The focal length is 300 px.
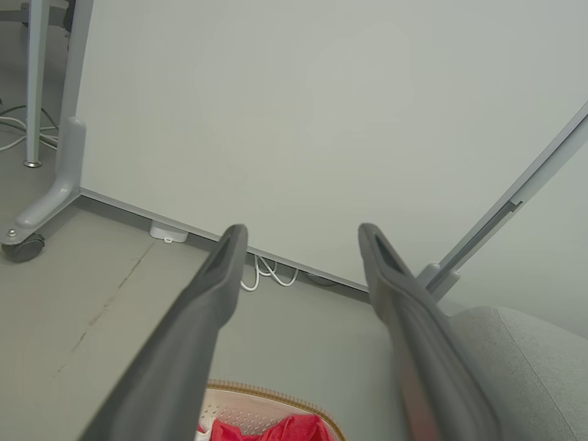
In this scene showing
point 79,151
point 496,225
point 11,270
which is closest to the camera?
point 11,270

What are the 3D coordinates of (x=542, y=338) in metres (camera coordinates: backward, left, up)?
(-0.531, -0.468, -0.223)

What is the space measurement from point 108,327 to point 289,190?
0.461 m

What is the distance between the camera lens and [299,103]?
0.615m

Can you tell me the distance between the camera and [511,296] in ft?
3.079

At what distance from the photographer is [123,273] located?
2.271 ft

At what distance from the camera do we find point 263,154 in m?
0.678

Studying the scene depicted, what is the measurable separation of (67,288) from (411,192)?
77.6 cm

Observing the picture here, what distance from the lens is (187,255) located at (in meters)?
0.816

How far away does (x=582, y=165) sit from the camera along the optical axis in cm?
67.5

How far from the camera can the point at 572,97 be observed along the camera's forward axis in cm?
59.2

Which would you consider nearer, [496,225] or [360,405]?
[360,405]

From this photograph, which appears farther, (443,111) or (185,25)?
(443,111)

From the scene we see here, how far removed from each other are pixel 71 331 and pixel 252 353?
0.344 metres

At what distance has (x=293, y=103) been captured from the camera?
615mm

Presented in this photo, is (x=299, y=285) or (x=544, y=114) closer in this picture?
(x=544, y=114)

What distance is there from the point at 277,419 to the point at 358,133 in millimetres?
557

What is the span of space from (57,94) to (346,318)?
51.54 inches

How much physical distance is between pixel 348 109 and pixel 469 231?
1.589 ft

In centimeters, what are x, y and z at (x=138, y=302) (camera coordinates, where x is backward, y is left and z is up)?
(-65.7, 32.8, -17.3)

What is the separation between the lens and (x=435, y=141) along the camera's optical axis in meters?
0.656

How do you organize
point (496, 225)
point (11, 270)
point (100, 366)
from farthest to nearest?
point (496, 225)
point (11, 270)
point (100, 366)

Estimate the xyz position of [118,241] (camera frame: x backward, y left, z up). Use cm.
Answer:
(-75.6, 42.7, -5.1)
